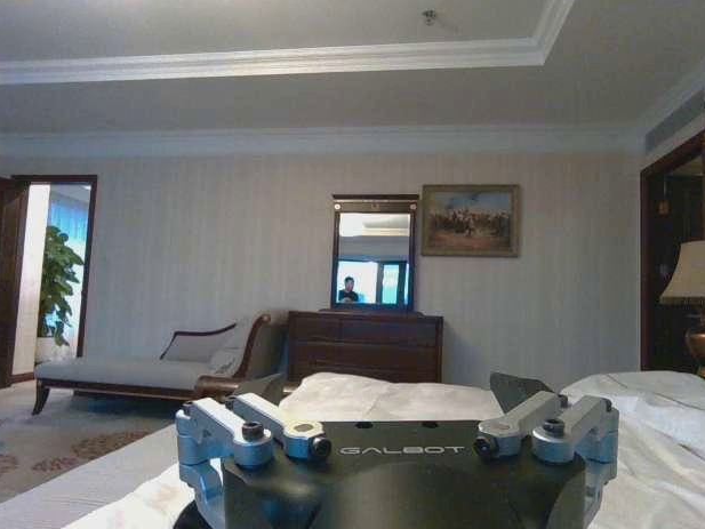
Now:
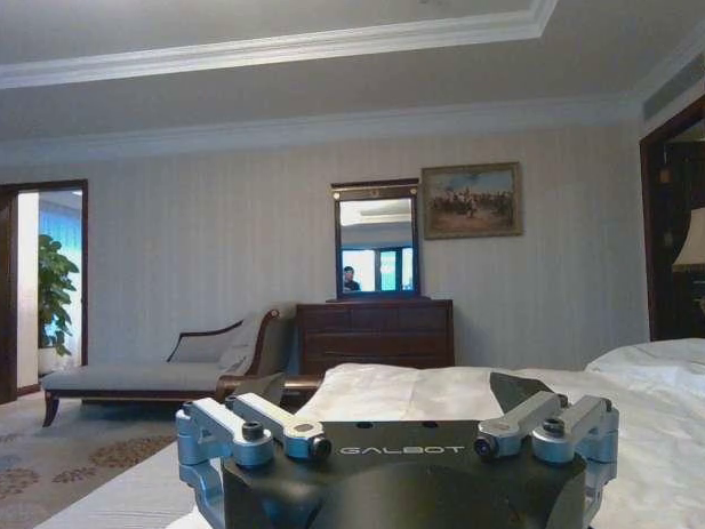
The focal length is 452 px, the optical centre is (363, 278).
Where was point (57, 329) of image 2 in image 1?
[58, 319]
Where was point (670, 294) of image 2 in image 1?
[662, 325]
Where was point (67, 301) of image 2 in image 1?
[70, 292]
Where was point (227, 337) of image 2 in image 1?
[220, 339]
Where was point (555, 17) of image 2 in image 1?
[558, 46]
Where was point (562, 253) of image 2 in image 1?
[557, 277]
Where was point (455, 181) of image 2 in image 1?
[455, 199]
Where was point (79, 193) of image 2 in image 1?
[88, 188]
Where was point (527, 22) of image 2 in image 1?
[531, 49]
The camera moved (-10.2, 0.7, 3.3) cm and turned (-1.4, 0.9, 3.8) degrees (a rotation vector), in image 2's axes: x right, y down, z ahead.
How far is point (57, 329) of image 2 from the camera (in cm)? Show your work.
Same point in image 1: (58, 319)
Lens distortion: small
Without the rotation = (58, 319) rotated by (1.4, -0.9, -3.8) degrees = (51, 329)
Disparity in x = 51 - 57 = -6 px, too small to triangulate
Estimated depth ≈ 503.2 cm
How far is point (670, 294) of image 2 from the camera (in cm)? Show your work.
Same point in image 1: (662, 325)
Lens distortion: small
Without the rotation = (662, 325) rotated by (1.4, -0.9, -3.8) degrees = (653, 294)
Disparity in x = 653 - 670 = -17 px
Pixels from centre = 653 - 363 = 290 px
Depth = (focal length * move right - pixels from centre * move ahead) / disparity = (452 * (-10.2) - 290 * 3.3) / (-17) = (-4610.4 - 957) / (-17) = -5567.4 / (-17) = 327.5 cm
